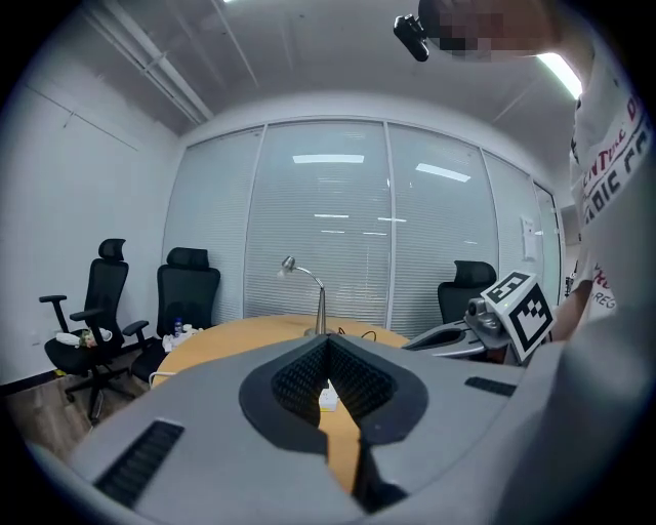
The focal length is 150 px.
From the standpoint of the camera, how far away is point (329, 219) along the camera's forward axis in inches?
42.04

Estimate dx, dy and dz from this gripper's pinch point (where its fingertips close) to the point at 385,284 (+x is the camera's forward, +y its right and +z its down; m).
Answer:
(0.916, 0.398, 0.118)

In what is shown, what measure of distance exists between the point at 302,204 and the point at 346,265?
0.54 metres

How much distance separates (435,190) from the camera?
102.4 cm

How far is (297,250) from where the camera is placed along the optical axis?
42.36 inches

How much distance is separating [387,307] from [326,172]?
108.4cm

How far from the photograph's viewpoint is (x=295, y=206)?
3.572 ft

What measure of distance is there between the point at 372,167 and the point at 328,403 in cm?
134.6

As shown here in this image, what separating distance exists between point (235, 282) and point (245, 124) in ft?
5.05

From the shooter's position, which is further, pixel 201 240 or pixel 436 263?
pixel 201 240

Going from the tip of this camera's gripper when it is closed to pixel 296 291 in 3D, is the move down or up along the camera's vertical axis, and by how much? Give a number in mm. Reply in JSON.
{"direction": "down", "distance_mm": 171}

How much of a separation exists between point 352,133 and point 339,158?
0.962 ft

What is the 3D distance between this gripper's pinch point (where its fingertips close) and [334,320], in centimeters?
92.8

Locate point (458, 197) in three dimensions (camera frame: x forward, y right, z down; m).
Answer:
(1.008, 1.094, -0.522)

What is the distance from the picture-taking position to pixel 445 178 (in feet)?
3.35

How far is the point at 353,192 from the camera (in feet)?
3.49

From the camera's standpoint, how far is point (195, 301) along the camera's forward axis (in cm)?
94.6

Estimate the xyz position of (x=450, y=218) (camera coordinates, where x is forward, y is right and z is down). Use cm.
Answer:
(100.8, 96.8, -32.3)

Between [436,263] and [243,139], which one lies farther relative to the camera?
[243,139]

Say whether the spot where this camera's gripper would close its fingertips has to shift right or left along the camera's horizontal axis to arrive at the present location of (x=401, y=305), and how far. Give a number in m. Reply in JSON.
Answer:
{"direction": "right", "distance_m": 0.515}

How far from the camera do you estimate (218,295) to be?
1.12 metres

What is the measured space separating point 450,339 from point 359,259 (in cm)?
88.6

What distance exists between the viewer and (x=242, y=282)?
1092mm

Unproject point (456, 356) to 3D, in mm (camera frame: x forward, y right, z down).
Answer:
(119, 137, 102)
